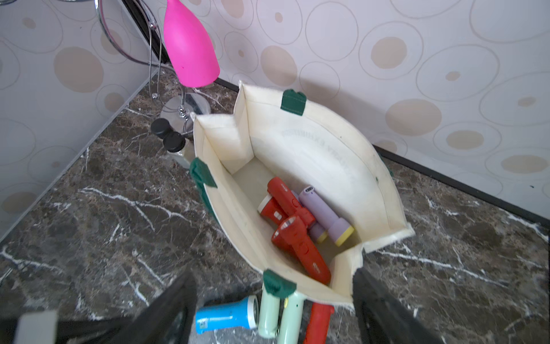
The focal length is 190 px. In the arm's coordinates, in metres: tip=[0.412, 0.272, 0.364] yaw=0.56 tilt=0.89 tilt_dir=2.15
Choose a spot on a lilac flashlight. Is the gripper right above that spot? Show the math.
Lilac flashlight: pixel (339, 228)
Going straight down, the gripper lands at: (277, 272)
Gap right in the image ≈ 0.115 m
Gap up in the image ≈ 0.066 m
Image right, in the arm's axes = (cos(yaw), sin(yaw)) = (cos(0.56), sin(0.56)) = (0.847, 0.531)
Image up, in the arm's axes = (-sin(yaw), cos(yaw)) = (-0.531, 0.847)
Move = gap right · image right + gap up · image up = 0.115 · (0.847, 0.531) + 0.066 · (-0.531, 0.847) = (0.062, 0.117) m
New position = tip + move = (0.412, 0.272) + (0.062, 0.117) = (0.474, 0.389) m
Distance to move = √(0.062² + 0.117²) = 0.132 m
Lined up (within 0.02 m)? 0.132 ≥ 0.02, so no
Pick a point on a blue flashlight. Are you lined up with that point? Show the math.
Blue flashlight: pixel (233, 314)
Going straight down, the gripper lands at: (277, 272)
Gap right in the image ≈ -0.083 m
Gap up in the image ≈ -0.072 m
Image right, in the arm's axes = (cos(yaw), sin(yaw)) = (cos(0.56), sin(0.56)) = (0.847, 0.531)
Image up, in the arm's axes = (-sin(yaw), cos(yaw)) = (-0.531, 0.847)
Move = gap right · image right + gap up · image up = -0.083 · (0.847, 0.531) + (-0.072) · (-0.531, 0.847) = (-0.032, -0.105) m
New position = tip + move = (0.412, 0.272) + (-0.032, -0.105) = (0.380, 0.167) m
Distance to move = √((-0.032)² + (-0.105)²) = 0.110 m
Lined up (within 0.02 m)? 0.110 ≥ 0.02, so no
